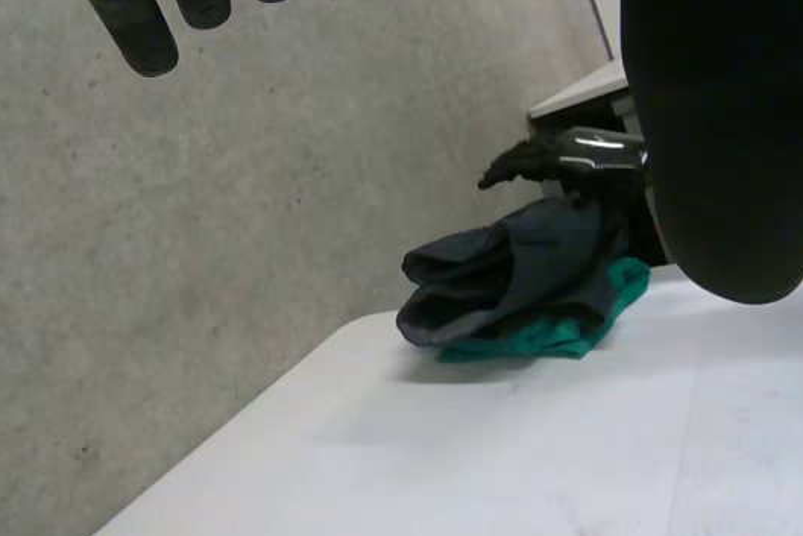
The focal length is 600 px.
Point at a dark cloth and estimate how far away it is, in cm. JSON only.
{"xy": [532, 266], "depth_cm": 53.6}
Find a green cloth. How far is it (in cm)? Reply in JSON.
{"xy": [548, 337], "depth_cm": 56.2}
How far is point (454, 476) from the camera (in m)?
0.46
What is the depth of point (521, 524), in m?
0.38
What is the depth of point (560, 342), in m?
0.56
